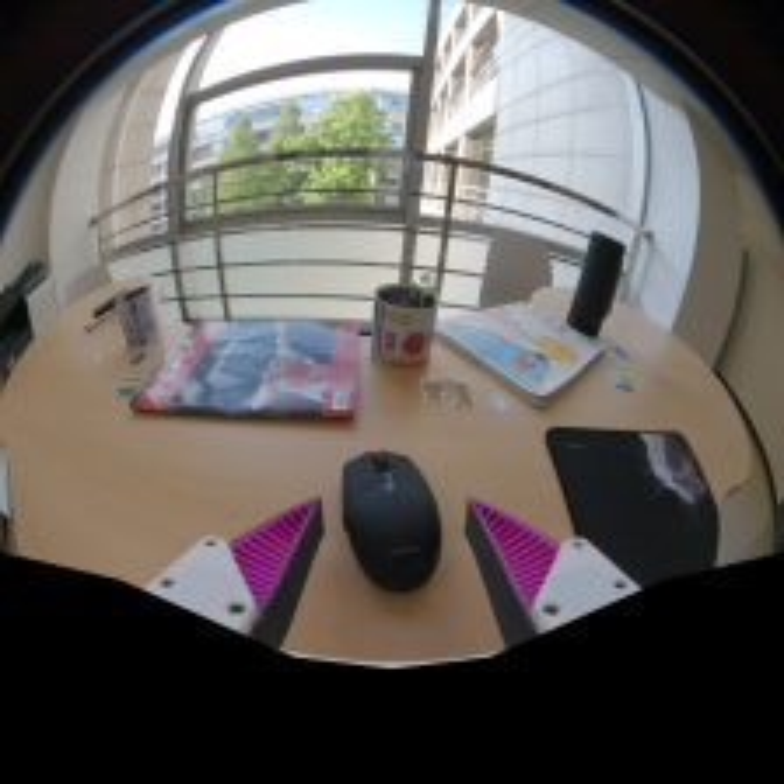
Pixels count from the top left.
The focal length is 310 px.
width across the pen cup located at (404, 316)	65 millimeters
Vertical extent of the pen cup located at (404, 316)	83 millimeters
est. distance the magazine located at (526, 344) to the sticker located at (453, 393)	176 millimeters
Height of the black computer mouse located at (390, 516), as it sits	36 millimeters
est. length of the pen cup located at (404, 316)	99 millimeters
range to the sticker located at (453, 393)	336 millimeters
